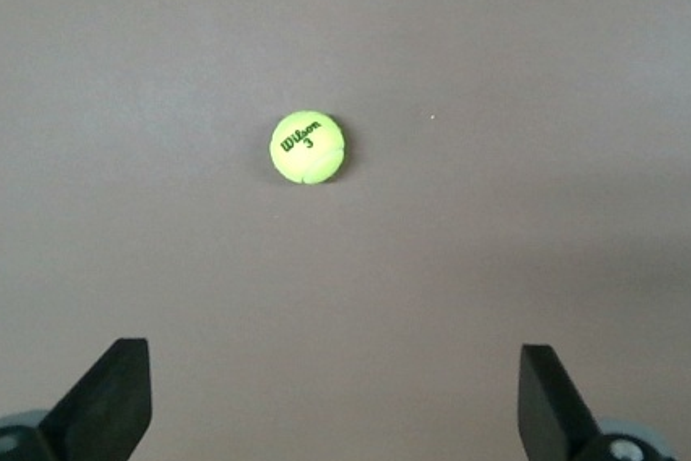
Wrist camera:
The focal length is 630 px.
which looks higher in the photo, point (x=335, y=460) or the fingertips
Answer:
The fingertips are higher in the photo.
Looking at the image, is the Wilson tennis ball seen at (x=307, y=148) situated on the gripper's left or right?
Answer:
My answer: left.
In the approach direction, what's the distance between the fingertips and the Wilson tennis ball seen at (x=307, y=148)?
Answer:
Roughly 40.4 cm ahead of the tips.
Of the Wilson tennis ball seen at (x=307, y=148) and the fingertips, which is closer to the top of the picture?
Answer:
The Wilson tennis ball seen at (x=307, y=148) is nearer the top of the picture than the fingertips.
